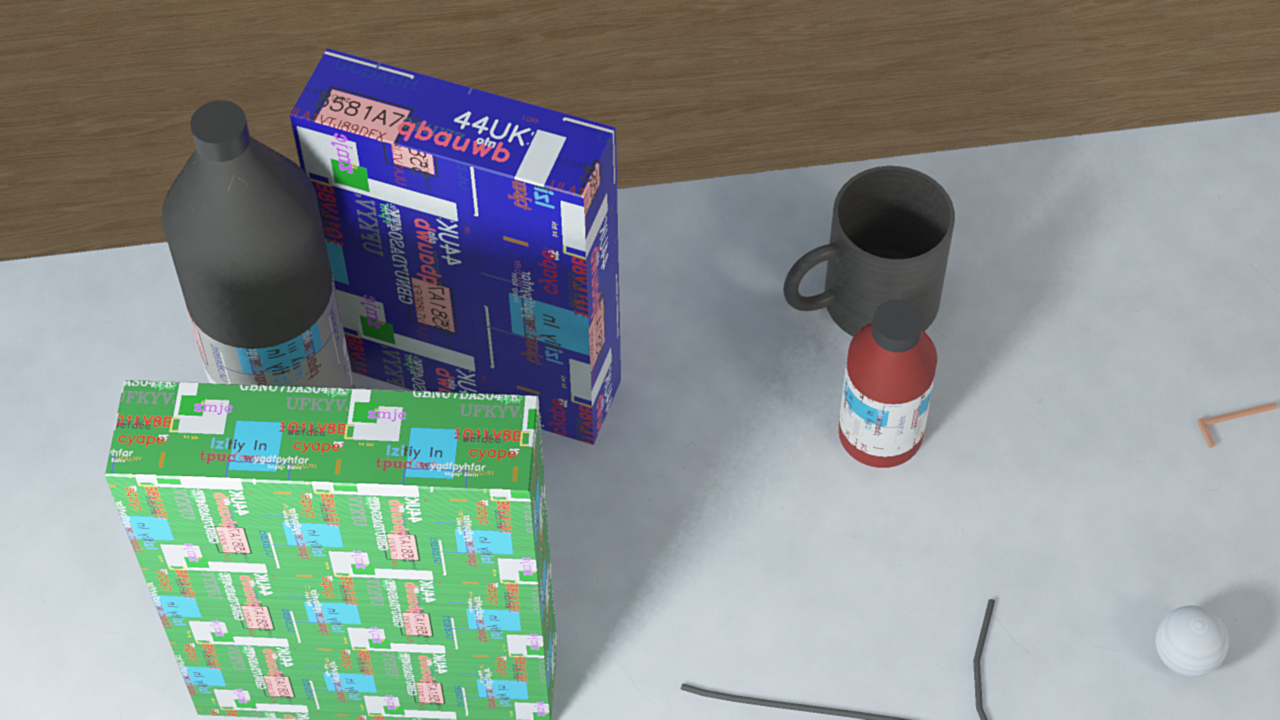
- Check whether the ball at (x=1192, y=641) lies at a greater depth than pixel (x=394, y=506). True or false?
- True.
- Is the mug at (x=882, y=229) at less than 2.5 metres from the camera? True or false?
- True.
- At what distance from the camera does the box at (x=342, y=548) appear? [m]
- 1.22 metres.
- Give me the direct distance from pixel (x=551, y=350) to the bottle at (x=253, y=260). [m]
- 0.21 metres.
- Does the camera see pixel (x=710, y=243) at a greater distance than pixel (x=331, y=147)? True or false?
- True.
